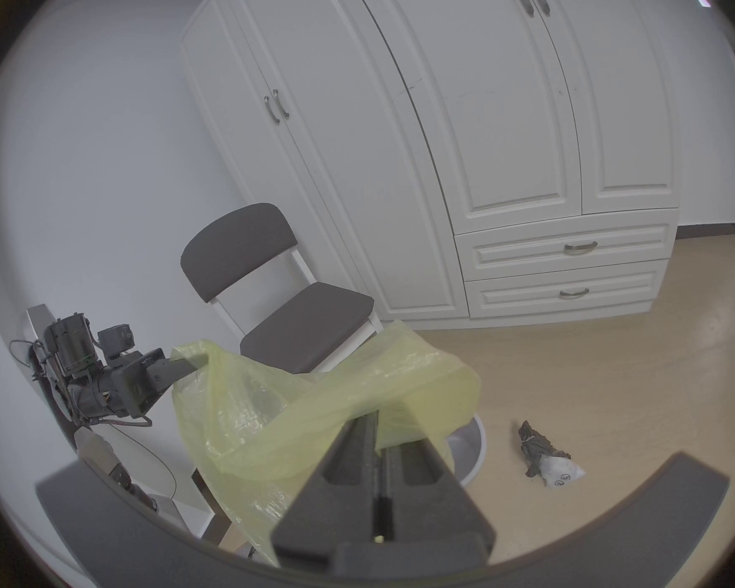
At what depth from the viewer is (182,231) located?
2.603 ft

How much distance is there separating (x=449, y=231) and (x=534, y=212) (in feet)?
0.855

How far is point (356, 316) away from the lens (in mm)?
528

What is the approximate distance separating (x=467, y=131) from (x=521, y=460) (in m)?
0.890

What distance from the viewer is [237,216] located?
2.087 ft

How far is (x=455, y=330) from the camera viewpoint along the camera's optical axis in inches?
35.78

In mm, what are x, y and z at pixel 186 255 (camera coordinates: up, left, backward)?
(118, 574, -563)

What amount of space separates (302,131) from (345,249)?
447 millimetres

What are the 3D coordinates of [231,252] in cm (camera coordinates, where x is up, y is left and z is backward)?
(13.2, 44.4, -63.8)

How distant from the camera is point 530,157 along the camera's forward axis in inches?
16.12

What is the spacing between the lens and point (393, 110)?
46.6 cm

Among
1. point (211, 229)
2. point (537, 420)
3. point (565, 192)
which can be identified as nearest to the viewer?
point (565, 192)

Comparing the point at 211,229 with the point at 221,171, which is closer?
the point at 211,229

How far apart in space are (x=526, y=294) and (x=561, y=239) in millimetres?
231

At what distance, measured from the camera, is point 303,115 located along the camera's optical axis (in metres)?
0.546

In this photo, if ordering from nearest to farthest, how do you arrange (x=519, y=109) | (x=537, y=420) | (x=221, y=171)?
(x=519, y=109)
(x=537, y=420)
(x=221, y=171)

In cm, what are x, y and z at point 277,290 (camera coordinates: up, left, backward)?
(1.7, 52.7, -123.0)

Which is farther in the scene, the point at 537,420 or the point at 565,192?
the point at 537,420

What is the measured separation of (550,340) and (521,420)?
1.097 feet

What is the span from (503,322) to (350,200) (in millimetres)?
748

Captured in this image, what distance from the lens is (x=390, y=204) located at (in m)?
0.654

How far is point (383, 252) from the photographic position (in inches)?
30.97

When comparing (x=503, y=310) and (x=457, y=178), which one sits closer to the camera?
(x=457, y=178)
